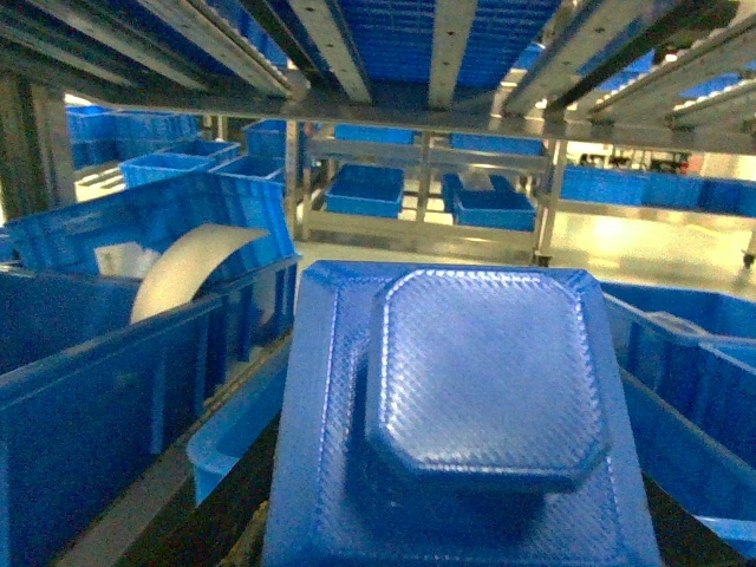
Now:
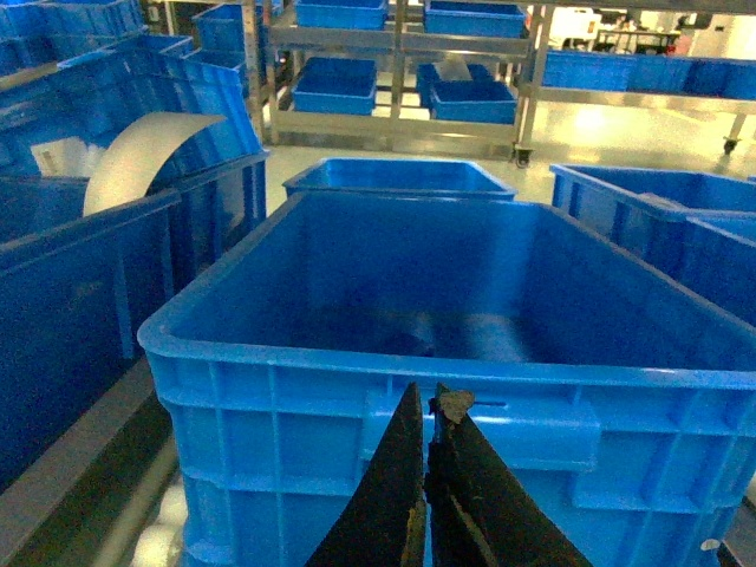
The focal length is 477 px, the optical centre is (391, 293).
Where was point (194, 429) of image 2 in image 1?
hidden
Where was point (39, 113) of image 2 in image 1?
[107, 222]
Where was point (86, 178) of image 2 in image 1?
[139, 280]
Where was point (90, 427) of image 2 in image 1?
[115, 524]
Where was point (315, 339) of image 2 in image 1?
hidden
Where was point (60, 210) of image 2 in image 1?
[111, 305]
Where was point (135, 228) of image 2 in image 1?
[178, 330]
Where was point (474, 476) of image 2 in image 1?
on the gripper
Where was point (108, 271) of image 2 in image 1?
[150, 369]
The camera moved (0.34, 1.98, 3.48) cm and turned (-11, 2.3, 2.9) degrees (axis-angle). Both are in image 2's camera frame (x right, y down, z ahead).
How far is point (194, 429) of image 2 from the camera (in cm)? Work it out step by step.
Match in image 1: hidden, so can't triangulate
Depth ≈ 22.6 cm
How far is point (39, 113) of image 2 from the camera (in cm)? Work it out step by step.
Match in image 1: (107, 222)
Lens distortion: small
Corrected for the turn = (107, 222) rotated by (11, -2.3, -2.9) degrees = (60, 138)
Parallax in y = 138 - 113 = 25 px
Pixels from centre = 138 - 293 = -155 px
Depth = (focal length · move down - pixels from centre · move ahead) / parallax = (477 · 1.98 - (-155) · 3.48) / 25 = (944.46 - (-539.4)) / 25 = 1483.86 / 25 = 59.4 cm
